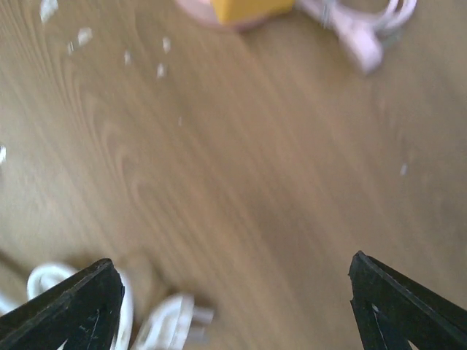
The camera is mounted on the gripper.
Prompt: Give the 3D coordinates of the white plug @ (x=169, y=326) relative to the camera origin, in cm, with the axis convention x right, y up, z backward.
Response: (-4.2, -9.7, -18.3)

